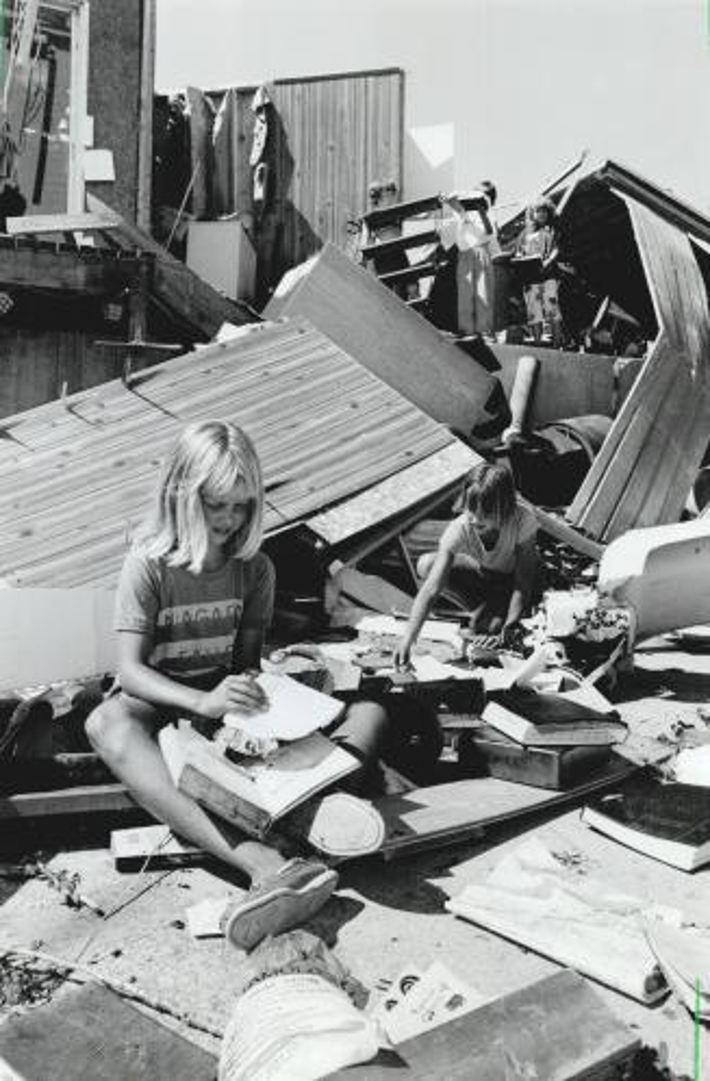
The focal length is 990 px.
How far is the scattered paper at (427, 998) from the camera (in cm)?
246.3
